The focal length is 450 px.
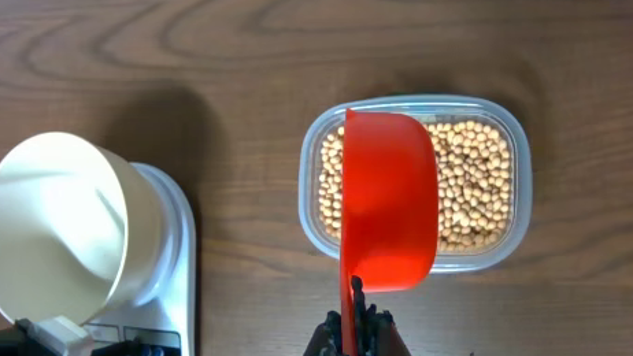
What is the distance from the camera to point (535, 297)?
1.092ft

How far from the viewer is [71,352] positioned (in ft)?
1.065

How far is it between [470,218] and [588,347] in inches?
5.50

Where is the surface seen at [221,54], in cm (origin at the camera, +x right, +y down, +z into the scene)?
(-9.5, -12.4, 45.8)

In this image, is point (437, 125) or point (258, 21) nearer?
point (437, 125)

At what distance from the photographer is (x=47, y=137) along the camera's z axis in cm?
38.5

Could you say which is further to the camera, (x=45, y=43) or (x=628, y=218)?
(x=45, y=43)

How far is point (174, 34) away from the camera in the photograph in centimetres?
48.1

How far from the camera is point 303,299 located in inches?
15.78

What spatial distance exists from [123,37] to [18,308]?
0.965 ft

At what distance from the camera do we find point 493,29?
36.5 centimetres

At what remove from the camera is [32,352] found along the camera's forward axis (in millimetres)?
322

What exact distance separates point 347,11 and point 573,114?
21.5cm

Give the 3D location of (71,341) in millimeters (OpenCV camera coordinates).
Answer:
(-177, 119, 328)

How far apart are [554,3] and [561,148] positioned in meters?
0.118

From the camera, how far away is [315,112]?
1.359 ft

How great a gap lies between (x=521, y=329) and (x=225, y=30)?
38.7 centimetres

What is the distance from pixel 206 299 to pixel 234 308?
0.033m

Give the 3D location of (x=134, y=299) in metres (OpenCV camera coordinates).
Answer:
(-0.170, 0.114, 0.424)

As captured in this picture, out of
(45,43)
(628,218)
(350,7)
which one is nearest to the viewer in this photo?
(628,218)

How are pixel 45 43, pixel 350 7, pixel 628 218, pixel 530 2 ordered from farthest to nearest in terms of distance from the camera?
pixel 45 43 → pixel 350 7 → pixel 530 2 → pixel 628 218

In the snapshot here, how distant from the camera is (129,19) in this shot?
1.657 feet

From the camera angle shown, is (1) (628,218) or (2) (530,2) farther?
(2) (530,2)
